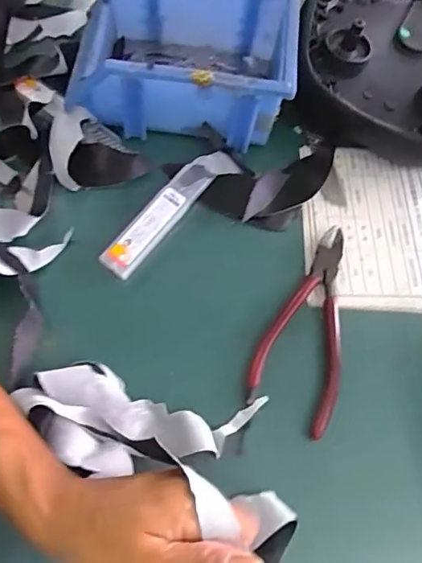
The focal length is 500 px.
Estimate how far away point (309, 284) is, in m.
0.36
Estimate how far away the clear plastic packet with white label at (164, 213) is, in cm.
39.3
